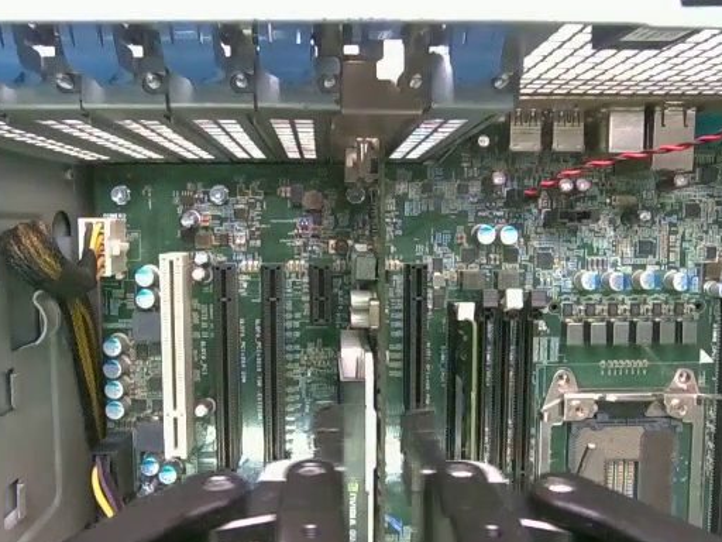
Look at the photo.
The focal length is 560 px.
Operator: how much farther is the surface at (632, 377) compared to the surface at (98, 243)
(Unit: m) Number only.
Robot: 0.047
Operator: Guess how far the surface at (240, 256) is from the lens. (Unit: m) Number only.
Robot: 0.239
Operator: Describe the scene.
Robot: The inside of a desktop computer is seen from above, with a green circuit board covered in slots, capacitors and chips. Metal slot covers with blue parts run along the top, cables hang at the left, and a twisted red and white wire crosses the upper right. Dark gripper fingers reach in from the bottom around an upright card.
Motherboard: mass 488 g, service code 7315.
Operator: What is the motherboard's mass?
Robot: The motherboard's mass is 488 g.
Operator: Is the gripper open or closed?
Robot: Partly open.
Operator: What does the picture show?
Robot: A robot gripper reaches into an open computer case with a green motherboard full of slots and components.
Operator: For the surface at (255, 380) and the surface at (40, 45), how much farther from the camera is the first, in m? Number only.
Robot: 0.124
